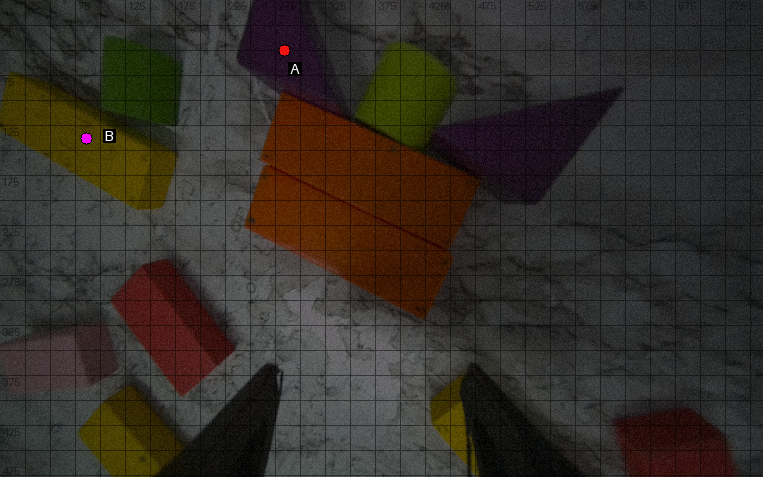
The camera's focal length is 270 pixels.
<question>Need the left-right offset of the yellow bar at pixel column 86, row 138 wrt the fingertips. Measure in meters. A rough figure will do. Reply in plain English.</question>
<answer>About 0.14 meters to the left, I think.</answer>
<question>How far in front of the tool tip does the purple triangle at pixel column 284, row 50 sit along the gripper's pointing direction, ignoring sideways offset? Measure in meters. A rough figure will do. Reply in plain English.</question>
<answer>Around 0.05 meters forward.</answer>
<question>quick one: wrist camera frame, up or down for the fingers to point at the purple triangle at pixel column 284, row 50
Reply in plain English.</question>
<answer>Move the hand up.</answer>
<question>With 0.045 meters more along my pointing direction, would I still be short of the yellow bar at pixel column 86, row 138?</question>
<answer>yep</answer>
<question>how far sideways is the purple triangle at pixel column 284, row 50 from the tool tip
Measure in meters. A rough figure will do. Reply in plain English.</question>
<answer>Roughly 0.03 meters to the left.</answer>
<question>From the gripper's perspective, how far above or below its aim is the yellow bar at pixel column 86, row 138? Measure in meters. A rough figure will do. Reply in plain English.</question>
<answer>0.07 meters up.</answer>
